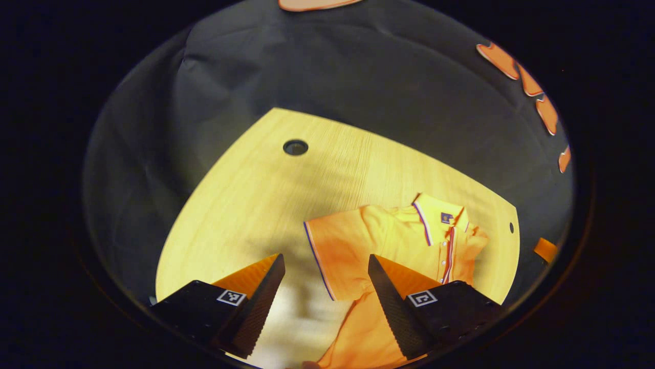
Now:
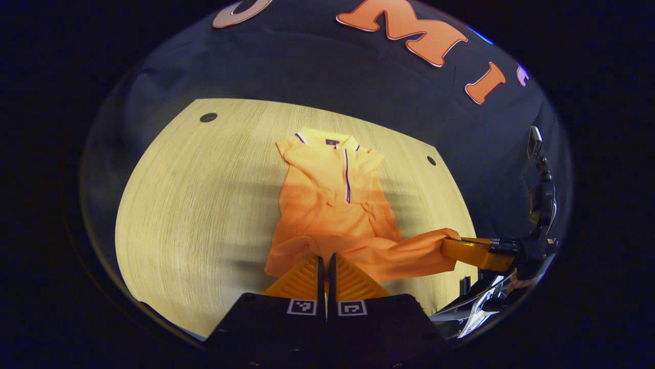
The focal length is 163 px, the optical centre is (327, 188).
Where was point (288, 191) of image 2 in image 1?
hidden
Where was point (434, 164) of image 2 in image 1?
[512, 231]
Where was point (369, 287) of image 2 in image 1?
on the gripper
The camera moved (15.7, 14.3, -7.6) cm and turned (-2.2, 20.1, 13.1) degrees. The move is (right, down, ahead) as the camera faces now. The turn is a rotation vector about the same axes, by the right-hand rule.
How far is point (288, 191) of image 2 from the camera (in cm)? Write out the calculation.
Match in image 1: hidden, so can't triangulate
Estimated depth ≈ 31.0 cm
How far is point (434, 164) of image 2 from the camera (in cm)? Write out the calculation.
Match in image 1: (512, 231)
Lens distortion: too large to triangulate
Estimated depth ≈ 59.9 cm
